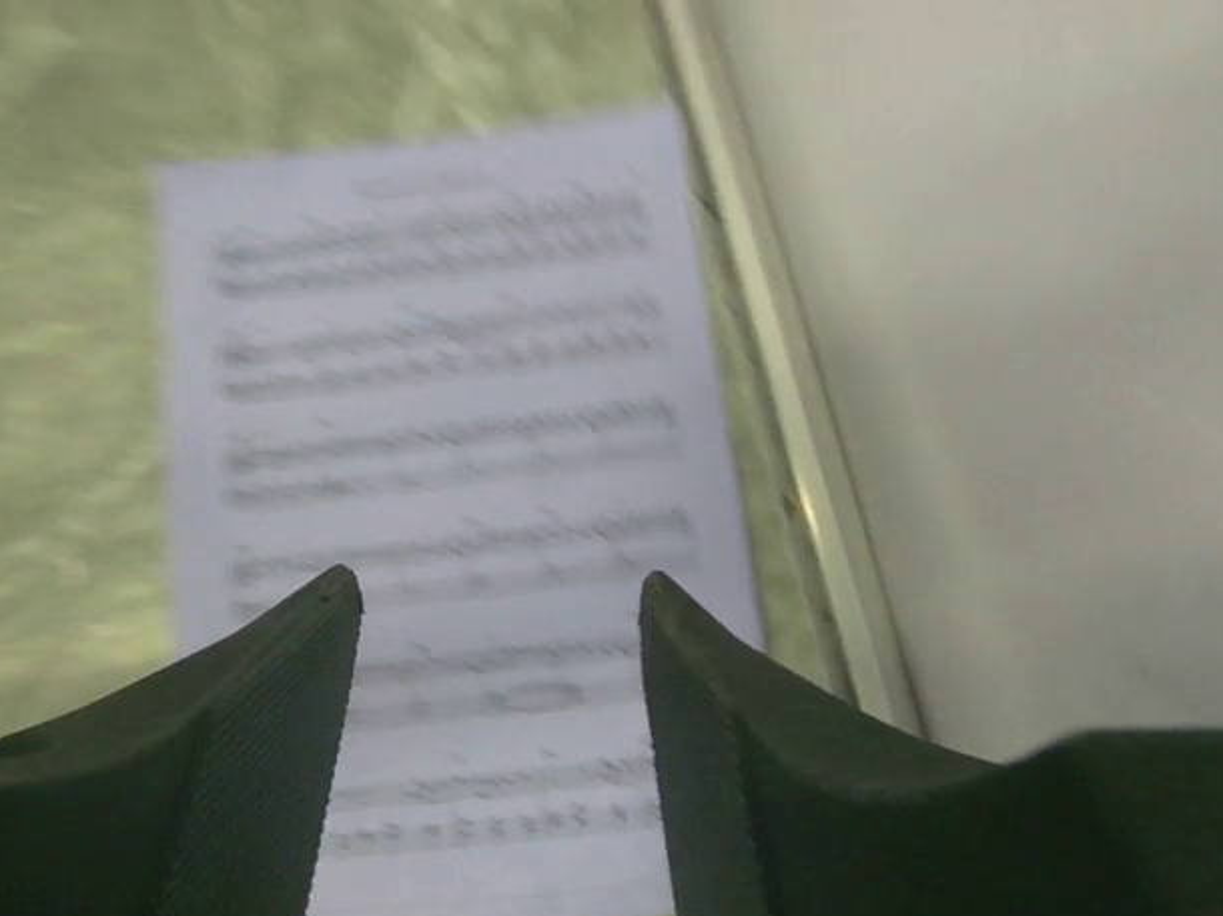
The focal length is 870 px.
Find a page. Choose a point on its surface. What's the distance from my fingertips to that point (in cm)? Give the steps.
Where the fingertips would meet: pixel (493, 586), depth ≈ 14.9 cm
Page: pixel (450, 395), depth ≈ 32.8 cm
Ahead = object depth - fingertip depth = 32.8 - 14.9 = 17.9 cm
Right of the fingertips ≈ -2.3 cm
Down from the fingertips ≈ -4.9 cm
Total distance = sqrt(ahead^2 + right^2 + down^2) = sqrt(17.9^2 + (-2.3)^2 + (-4.9)^2) = 18.7 cm
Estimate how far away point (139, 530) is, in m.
0.32
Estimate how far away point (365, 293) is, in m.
0.34
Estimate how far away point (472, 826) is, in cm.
29.7
